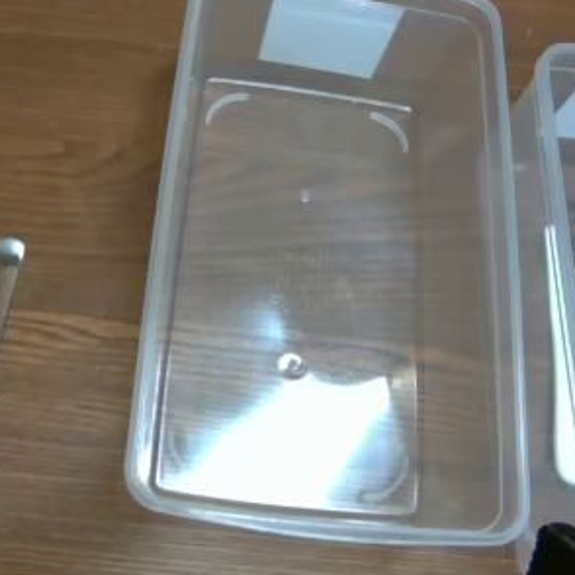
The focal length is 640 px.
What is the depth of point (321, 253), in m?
0.42
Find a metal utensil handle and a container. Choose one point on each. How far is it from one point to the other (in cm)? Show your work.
Metal utensil handle: pixel (10, 249), depth ~ 40.0 cm
Container: pixel (327, 427), depth ~ 38.8 cm
Gap across the image ~ 22.6 cm
Depth gap = 40.0 - 38.8 = 1.2 cm
Distance = sqrt(gap across the image**2 + depth gap**2) = sqrt(22.6**2 + 1.2**2) = 22.6 cm
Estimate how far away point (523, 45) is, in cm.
50.1
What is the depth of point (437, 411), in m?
0.40
